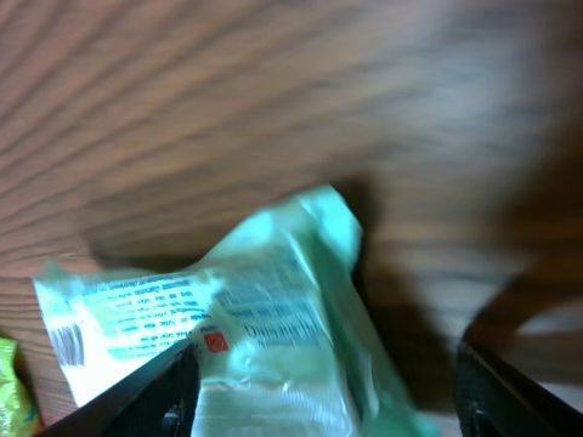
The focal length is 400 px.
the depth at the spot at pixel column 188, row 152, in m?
The camera depth at the spot at pixel column 188, row 152 is 0.112 m.
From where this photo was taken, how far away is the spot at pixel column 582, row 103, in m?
The spot at pixel column 582, row 103 appears at a camera distance of 0.062 m.
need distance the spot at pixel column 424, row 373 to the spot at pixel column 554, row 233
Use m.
The straight-line distance between the spot at pixel column 424, row 373 and the spot at pixel column 554, row 233 is 0.050 m.
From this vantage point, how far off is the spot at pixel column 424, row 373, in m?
Relative to the camera, the spot at pixel column 424, row 373 sits at a depth of 0.100 m.
